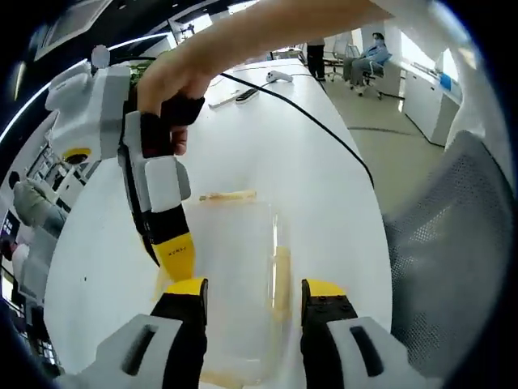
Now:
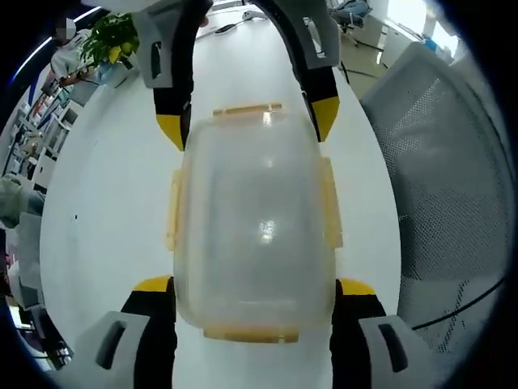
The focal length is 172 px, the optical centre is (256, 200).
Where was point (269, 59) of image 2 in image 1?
[285, 150]
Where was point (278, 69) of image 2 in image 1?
[294, 169]
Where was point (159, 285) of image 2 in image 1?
on the gripper
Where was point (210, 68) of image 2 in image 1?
[221, 157]
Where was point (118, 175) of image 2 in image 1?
[122, 267]
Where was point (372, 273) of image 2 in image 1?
out of view
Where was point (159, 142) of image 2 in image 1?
hidden
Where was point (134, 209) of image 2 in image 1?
[134, 311]
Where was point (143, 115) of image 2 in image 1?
hidden
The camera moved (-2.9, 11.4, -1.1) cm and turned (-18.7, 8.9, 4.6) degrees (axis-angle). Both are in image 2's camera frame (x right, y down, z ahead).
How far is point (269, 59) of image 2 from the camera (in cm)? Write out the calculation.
Same point in image 1: (285, 150)
Lens distortion: too large to triangulate
Estimated depth ≈ 27.5 cm
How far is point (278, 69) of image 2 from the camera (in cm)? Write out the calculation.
Same point in image 1: (294, 169)
Lens distortion: too large to triangulate
Estimated depth ≈ 25.8 cm
